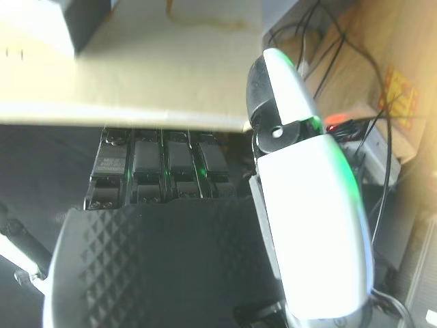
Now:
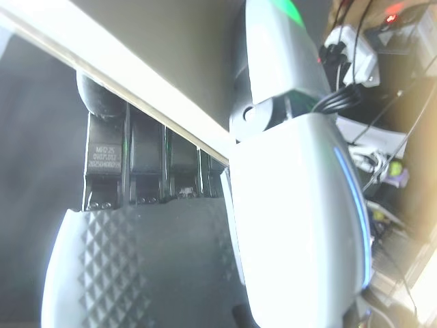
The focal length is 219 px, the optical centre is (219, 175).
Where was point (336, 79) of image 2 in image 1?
hidden
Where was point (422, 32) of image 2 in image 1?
[368, 149]
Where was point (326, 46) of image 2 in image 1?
hidden
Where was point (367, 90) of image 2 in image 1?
hidden
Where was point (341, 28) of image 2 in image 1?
hidden
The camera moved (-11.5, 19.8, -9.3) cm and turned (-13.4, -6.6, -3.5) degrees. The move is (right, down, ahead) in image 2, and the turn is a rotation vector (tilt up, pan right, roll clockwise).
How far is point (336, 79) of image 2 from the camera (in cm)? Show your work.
Match in image 1: hidden, so can't triangulate
Estimated depth ≈ 73.8 cm
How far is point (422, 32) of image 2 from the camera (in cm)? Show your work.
Match in image 1: (368, 149)
Lens distortion: too large to triangulate
Estimated depth ≈ 44.8 cm
